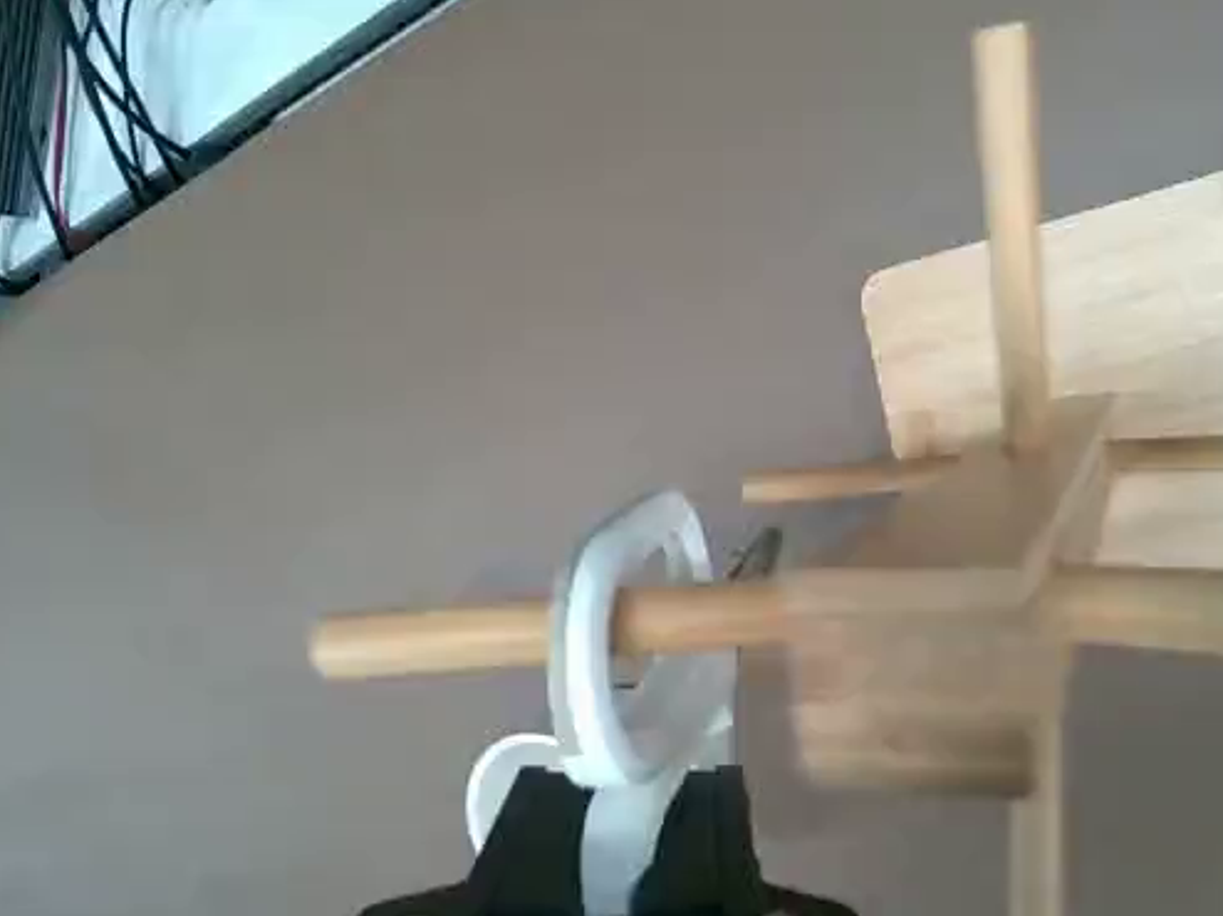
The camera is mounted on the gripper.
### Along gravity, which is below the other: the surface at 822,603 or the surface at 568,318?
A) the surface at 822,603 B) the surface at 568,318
B

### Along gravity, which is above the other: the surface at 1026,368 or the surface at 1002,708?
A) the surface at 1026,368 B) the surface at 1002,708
B

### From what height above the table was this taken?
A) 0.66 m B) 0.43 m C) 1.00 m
B

